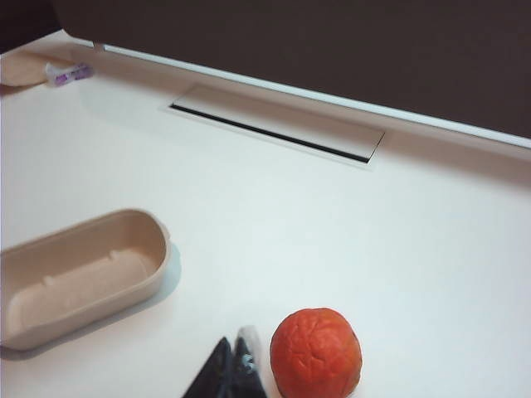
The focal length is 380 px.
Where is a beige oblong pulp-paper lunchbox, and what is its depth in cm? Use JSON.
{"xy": [80, 274], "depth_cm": 42.1}
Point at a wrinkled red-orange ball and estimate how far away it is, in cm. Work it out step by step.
Position in the image: (314, 350)
Edge pixels: (270, 353), (360, 353)
Size in pixels = 360 − 270 = 90 px
Real size ≈ 7.0 cm
Distance = focal length × real size ÷ size in pixels = 380 × 7.0 ÷ 90 = 29.6 cm
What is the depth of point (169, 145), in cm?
60.8
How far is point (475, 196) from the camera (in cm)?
50.6
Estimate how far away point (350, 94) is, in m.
0.65
